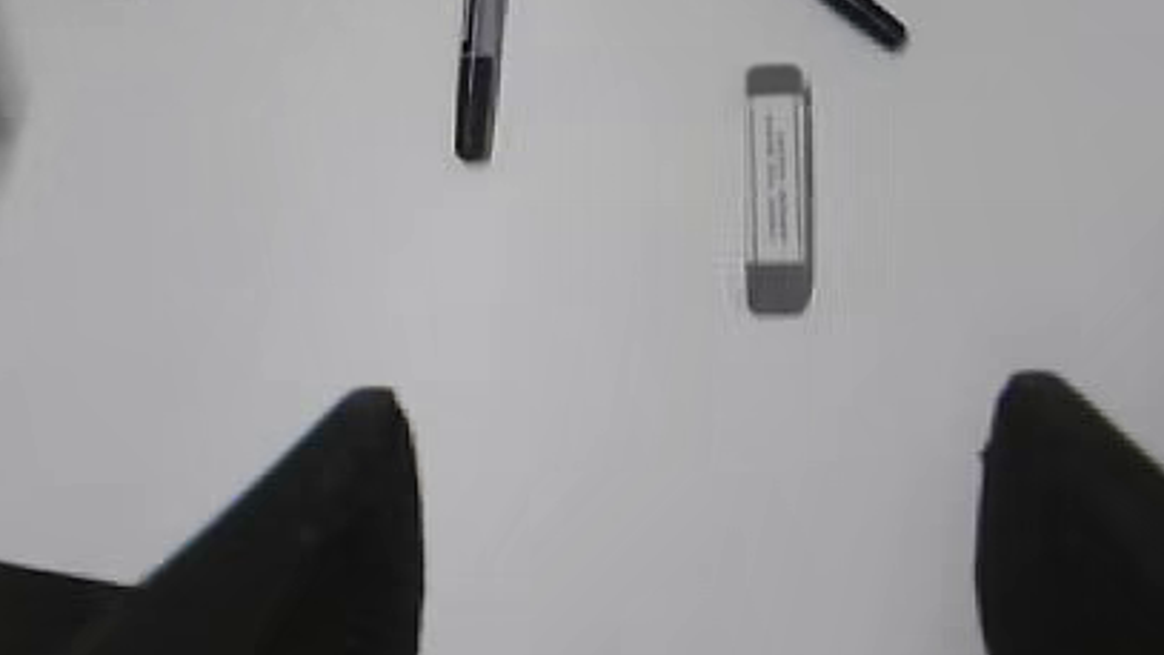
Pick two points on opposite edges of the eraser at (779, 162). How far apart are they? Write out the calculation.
Physical size: about 6.7 cm
Endpoints: (779, 64), (779, 316)
Apparent size = 316 - 64 = 252 px
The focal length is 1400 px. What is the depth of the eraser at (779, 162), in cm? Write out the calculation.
Depth = focal length * physical size / apparent size = 1400 * 6.7 / 252 = 37.2 cm
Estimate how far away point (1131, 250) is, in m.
0.367
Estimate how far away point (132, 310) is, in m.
0.379
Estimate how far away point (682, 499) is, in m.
0.358
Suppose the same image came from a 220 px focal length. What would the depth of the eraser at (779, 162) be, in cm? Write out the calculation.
Depth = focal length * physical size / apparent size = 220 * 6.7 / 252 = 5.8 cm
